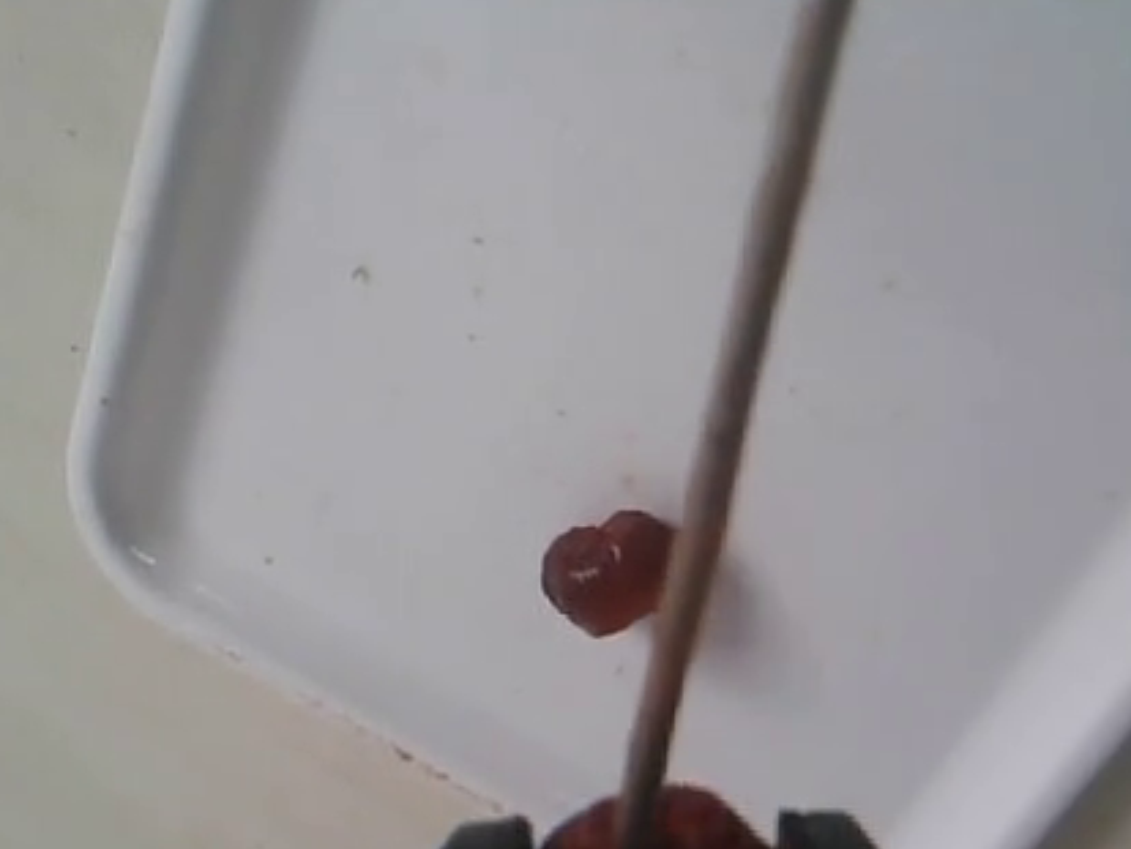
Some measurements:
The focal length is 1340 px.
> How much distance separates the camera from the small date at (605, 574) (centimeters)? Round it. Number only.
23
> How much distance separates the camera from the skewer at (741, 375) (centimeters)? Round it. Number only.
22
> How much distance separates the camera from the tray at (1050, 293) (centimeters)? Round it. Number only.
20
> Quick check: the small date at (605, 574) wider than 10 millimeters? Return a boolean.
true
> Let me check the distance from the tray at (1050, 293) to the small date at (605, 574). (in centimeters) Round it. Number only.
8
